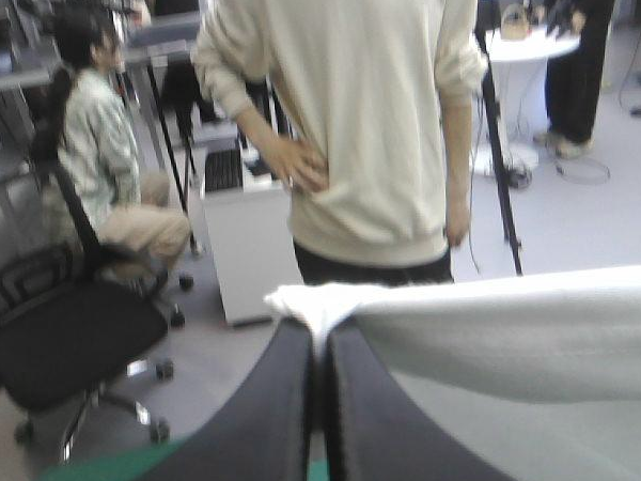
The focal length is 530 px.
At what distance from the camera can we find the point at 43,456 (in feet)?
5.947

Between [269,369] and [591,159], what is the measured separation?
3501mm

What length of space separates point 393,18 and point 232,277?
1.531 metres

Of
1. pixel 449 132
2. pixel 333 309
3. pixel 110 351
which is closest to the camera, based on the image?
pixel 333 309

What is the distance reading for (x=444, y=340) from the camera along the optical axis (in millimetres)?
127

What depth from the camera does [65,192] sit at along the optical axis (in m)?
1.630

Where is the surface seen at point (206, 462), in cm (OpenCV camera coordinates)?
(-1.4, 2.6, 6.5)

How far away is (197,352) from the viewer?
218.4 cm

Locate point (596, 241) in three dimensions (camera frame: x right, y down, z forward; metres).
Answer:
(1.252, 0.000, 2.431)

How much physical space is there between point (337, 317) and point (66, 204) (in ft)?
5.727

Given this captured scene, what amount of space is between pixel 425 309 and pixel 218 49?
90.0cm

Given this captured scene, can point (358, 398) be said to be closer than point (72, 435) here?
Yes

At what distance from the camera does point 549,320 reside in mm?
130

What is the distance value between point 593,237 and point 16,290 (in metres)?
2.346

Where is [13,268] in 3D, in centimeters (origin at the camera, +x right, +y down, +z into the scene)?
(-95.6, 8.7, 166.4)

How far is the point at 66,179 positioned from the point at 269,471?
5.737 ft

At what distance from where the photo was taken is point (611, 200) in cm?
272.4

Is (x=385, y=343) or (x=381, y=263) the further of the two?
(x=381, y=263)

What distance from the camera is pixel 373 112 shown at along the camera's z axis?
88.0 cm

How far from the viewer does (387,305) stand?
118 millimetres

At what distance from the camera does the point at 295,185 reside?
3.189 feet

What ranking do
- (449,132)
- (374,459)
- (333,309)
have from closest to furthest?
(374,459) → (333,309) → (449,132)
